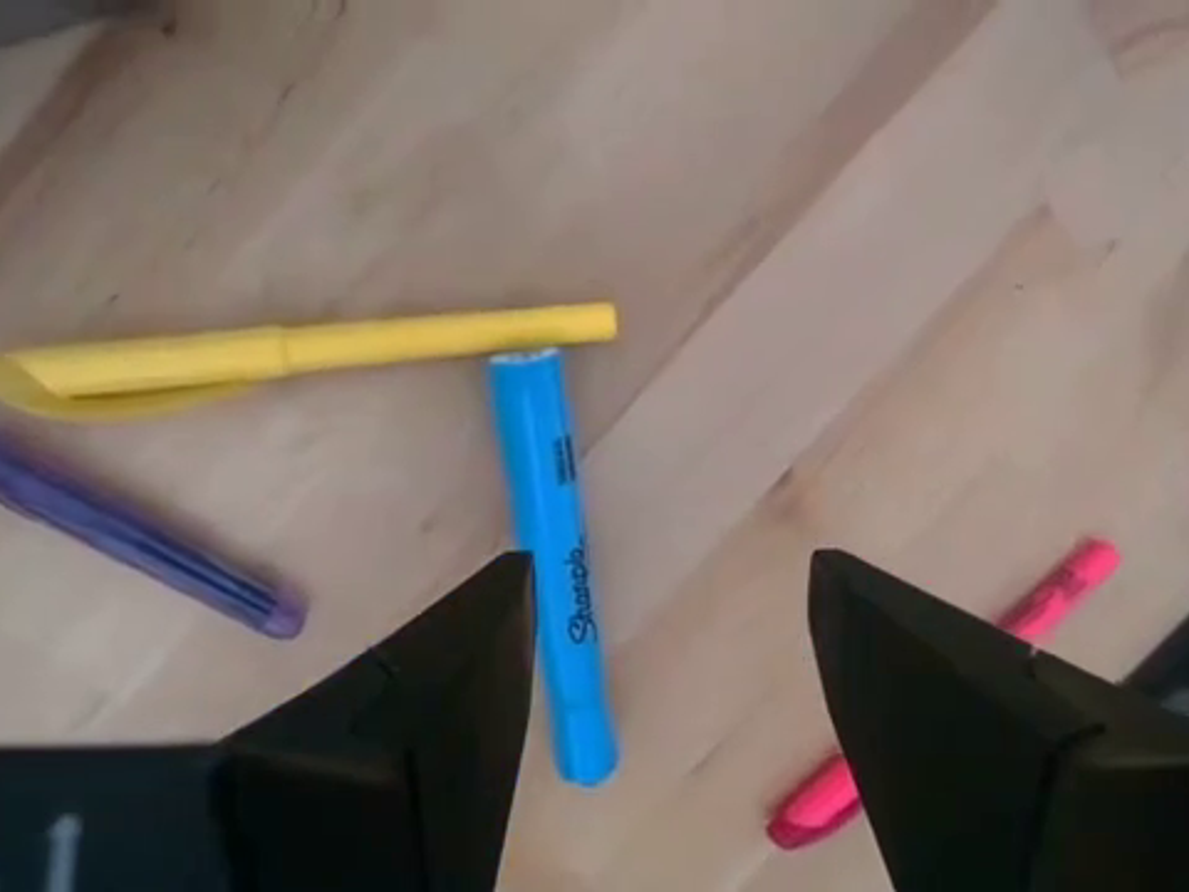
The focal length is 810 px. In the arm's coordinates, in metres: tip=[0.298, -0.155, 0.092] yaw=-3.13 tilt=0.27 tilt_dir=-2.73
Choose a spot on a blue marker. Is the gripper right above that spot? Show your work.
Blue marker: pixel (526, 372)
Spot straight below the gripper: (561, 452)
Offset right in the image ≈ -0.008 m
Offset up in the image ≈ 0.019 m
Image right, in the arm's axes = (cos(yaw), sin(yaw)) = (cos(-3.13), sin(-3.13)) = (-1.000, -0.012)
Image up, in the arm's axes = (-sin(yaw), cos(yaw)) = (0.012, -1.000)
Move = offset right × image right + offset up × image up = -0.008 × (-1.000, -0.012) + 0.019 × (0.012, -1.000) = (0.008, -0.019) m
New position = tip + move = (0.298, -0.155) + (0.008, -0.019) = (0.306, -0.174) m
Distance to move = √(0.008² + (-0.019)²) = 0.021 m
Lined up (within 0.02 m)? 0.021 ≥ 0.02, so no
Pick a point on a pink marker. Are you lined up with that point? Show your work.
Pink marker: pixel (823, 804)
Spot straight below the gripper: (561, 452)
Offset right in the image ≈ 0.084 m
Offset up in the image ≈ -0.122 m
Image right, in the arm's axes = (cos(yaw), sin(yaw)) = (cos(-3.13), sin(-3.13)) = (-1.000, -0.012)
Image up, in the arm's axes = (-sin(yaw), cos(yaw)) = (0.012, -1.000)
Move = offset right × image right + offset up × image up = 0.084 × (-1.000, -0.012) + (-0.122) × (0.012, -1.000) = (-0.085, 0.121) m
New position = tip + move = (0.298, -0.155) + (-0.085, 0.121) = (0.213, -0.034) m
Distance to move = √((-0.085)² + 0.121²) = 0.148 m
Lined up (within 0.02 m)? 0.148 ≥ 0.02, so no
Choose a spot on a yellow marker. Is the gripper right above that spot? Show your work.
Yellow marker: pixel (144, 375)
Spot straight below the gripper: (561, 452)
Offset right in the image ≈ -0.090 m
Offset up in the image ≈ 0.021 m
Image right, in the arm's axes = (cos(yaw), sin(yaw)) = (cos(-3.13), sin(-3.13)) = (-1.000, -0.012)
Image up, in the arm's axes = (-sin(yaw), cos(yaw)) = (0.012, -1.000)
Move = offset right × image right + offset up × image up = -0.090 × (-1.000, -0.012) + 0.021 × (0.012, -1.000) = (0.090, -0.020) m
New position = tip + move = (0.298, -0.155) + (0.090, -0.020) = (0.388, -0.175) m
Distance to move = √(0.090² + (-0.020)²) = 0.092 m
Lined up (within 0.02 m)? 0.092 ≥ 0.02, so no
